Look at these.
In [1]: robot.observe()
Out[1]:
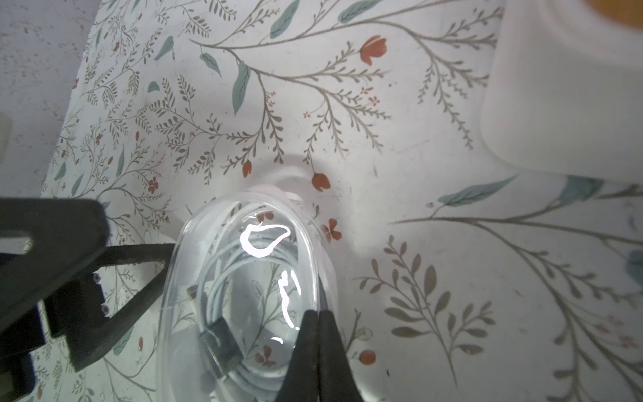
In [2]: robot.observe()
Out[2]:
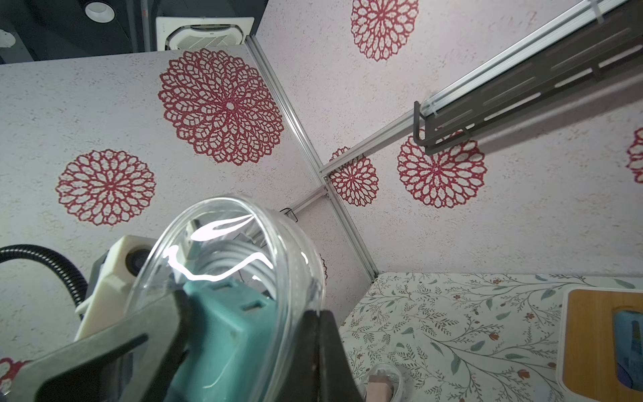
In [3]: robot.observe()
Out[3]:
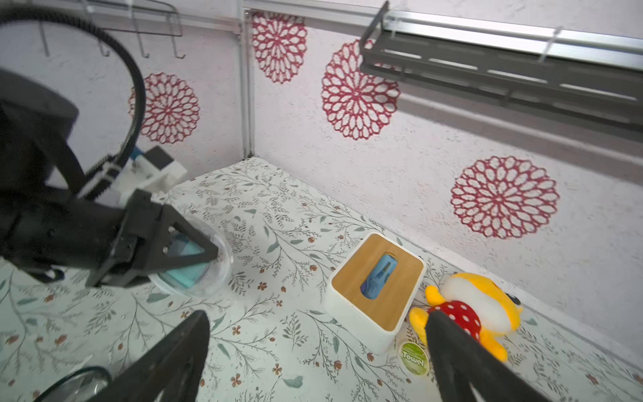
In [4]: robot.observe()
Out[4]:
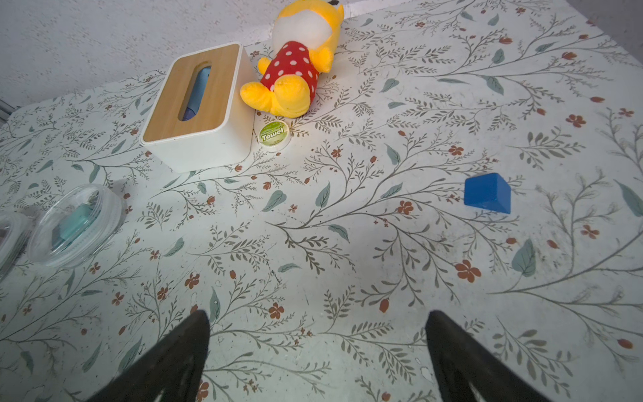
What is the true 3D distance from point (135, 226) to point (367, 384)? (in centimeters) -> 33.1 cm
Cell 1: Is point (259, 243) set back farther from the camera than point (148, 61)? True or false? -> False
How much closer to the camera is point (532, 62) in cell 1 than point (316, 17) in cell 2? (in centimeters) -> 53.1 cm
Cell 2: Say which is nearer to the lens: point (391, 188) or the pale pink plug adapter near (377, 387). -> The pale pink plug adapter near (377, 387)
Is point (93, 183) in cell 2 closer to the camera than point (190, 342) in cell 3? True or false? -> False
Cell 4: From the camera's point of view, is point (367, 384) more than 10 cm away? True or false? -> True
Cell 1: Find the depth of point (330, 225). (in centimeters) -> 12.1 cm
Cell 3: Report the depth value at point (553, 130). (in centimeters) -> 38.3 cm
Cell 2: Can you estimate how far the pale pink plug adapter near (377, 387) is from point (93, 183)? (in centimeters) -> 72.4 cm
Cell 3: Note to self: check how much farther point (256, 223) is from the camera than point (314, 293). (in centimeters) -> 12.5 cm
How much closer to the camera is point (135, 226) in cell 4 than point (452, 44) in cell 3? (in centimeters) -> 8.5 cm
